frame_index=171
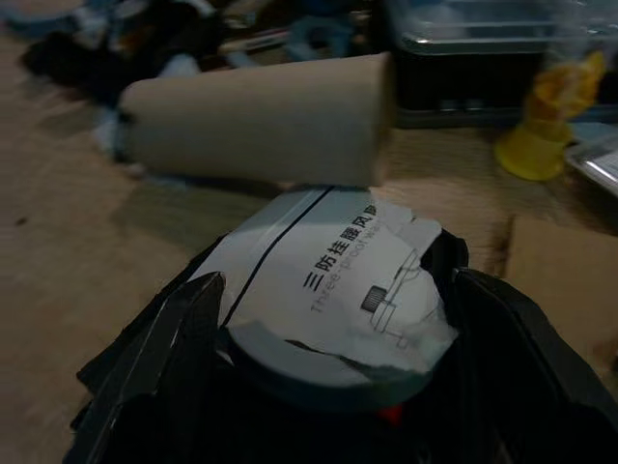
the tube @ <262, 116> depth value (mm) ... 141
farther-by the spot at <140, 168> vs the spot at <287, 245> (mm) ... 85
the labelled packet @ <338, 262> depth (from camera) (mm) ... 112
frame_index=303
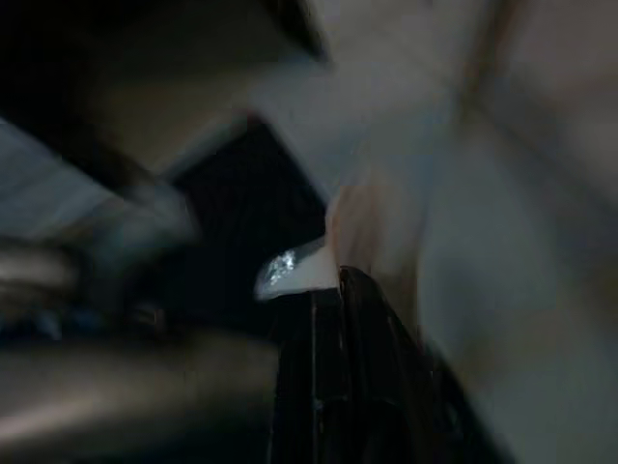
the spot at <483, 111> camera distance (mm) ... 883
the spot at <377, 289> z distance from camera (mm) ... 98
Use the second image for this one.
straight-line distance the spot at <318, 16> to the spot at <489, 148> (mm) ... 582
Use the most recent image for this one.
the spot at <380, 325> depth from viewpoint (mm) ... 81
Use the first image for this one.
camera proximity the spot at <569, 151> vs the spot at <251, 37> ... spot at <569, 151>
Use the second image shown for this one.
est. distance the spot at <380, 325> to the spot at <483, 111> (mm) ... 932
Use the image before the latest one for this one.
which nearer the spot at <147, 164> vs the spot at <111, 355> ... spot at <111, 355>
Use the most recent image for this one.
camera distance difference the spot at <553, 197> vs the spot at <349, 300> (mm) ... 767
